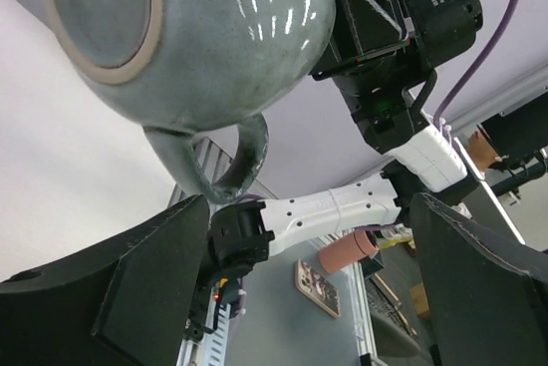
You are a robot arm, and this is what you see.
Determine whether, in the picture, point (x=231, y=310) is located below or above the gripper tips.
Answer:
Below.
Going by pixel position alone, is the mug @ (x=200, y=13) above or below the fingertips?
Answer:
Above.
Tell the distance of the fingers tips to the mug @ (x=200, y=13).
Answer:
0.078 m.
